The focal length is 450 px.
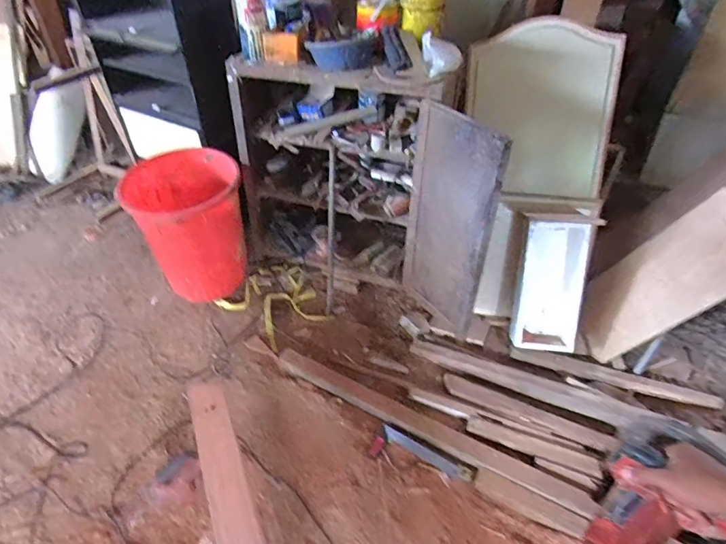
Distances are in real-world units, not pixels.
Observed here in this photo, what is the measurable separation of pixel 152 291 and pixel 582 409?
186.5cm

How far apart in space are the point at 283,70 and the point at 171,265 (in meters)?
0.92

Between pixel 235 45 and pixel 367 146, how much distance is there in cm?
62.6

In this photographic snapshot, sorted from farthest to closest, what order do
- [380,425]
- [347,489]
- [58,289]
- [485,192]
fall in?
[58,289] > [380,425] > [347,489] > [485,192]

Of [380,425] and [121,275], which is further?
[121,275]

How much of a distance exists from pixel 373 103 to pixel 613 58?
84.3 centimetres

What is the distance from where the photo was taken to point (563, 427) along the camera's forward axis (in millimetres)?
1620

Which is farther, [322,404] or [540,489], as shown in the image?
[322,404]

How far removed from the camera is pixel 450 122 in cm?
139.8

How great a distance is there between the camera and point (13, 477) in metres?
1.40

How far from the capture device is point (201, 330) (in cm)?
189.9

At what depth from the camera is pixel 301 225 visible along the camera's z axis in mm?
2011

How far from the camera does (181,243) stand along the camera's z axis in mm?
1796

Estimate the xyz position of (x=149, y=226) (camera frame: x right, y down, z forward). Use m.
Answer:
(-0.828, -0.175, 1.697)

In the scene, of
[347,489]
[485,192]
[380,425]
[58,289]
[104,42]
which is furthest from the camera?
[58,289]

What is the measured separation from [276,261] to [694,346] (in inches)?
71.12

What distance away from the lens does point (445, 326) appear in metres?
1.89

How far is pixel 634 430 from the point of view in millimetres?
1589

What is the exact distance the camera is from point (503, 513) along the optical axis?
4.744 ft

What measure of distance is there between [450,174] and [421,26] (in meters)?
0.48

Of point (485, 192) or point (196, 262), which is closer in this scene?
point (485, 192)

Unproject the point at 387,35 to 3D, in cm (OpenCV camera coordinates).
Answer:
(7.3, -74.0, 142.4)

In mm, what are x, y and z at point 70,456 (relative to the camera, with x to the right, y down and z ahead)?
(-1000, 631, 1478)
